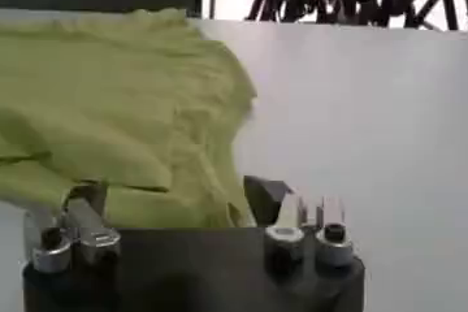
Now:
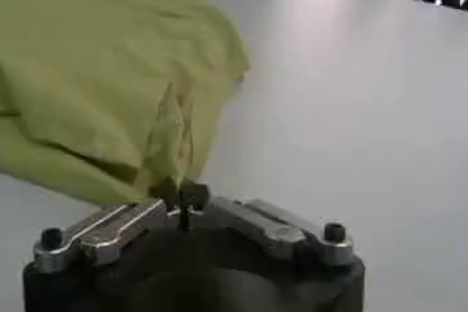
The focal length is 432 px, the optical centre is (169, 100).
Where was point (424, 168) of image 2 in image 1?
[425, 265]
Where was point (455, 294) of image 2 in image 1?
out of view
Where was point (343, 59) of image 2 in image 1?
[290, 119]
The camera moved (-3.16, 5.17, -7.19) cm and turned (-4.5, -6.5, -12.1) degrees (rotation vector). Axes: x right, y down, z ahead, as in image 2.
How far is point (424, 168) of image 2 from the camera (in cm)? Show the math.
Same point in image 1: (425, 265)
Lens distortion: small
Without the rotation = (425, 265) rotated by (4.5, 6.5, 12.1) degrees = (446, 294)
Disparity in y = 294 - 168 = 126 px
Pixels from centre = 294 - 100 = 194 px
Depth = (focal length × move down - pixels from centre × move ahead) / disparity = (432 × 5.17 - 194 × (-7.19)) / 126 = (2233.44 - (-1394.86)) / 126 = 3628.3 / 126 = 28.8 cm
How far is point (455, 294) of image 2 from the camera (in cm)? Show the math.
Same point in image 1: out of view, so can't triangulate
Depth ≈ 20.8 cm
